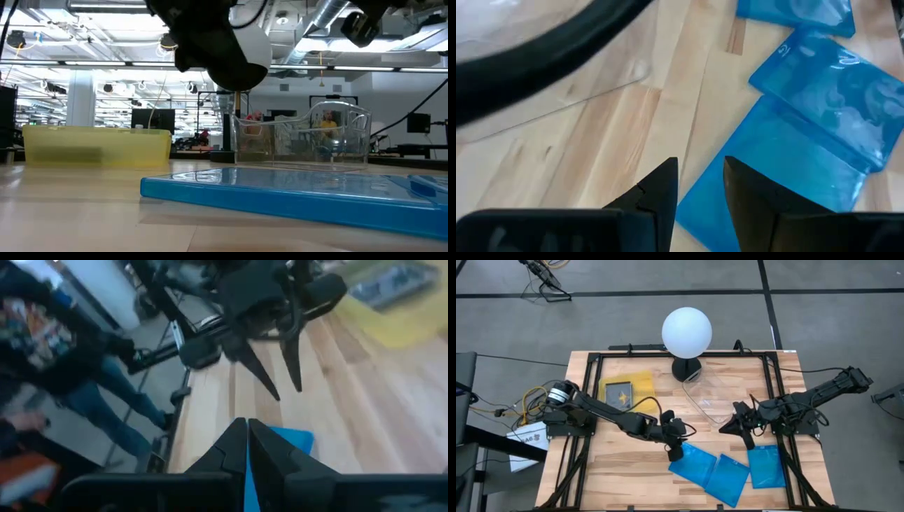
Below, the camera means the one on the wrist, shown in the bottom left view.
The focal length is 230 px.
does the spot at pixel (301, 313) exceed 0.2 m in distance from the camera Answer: yes
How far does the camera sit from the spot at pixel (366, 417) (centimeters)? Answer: 32.1 cm
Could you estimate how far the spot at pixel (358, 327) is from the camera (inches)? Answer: 17.7 in
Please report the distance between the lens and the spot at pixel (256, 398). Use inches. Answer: 17.6 in
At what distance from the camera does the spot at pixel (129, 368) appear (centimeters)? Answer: 80.4 cm
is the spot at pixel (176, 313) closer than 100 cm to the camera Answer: yes
